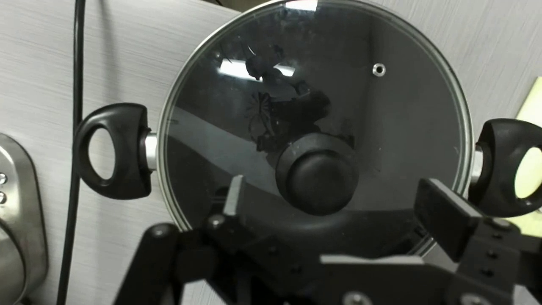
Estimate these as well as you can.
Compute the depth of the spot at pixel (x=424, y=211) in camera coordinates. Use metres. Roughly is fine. ~0.15 m
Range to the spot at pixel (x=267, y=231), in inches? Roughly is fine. ~10 in
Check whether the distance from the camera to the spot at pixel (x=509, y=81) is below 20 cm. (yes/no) no
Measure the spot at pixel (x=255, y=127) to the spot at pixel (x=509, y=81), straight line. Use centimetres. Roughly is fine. ~29 cm
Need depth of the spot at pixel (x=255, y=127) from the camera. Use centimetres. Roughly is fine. ~24 cm
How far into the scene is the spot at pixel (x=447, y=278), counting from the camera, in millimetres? ~88 mm
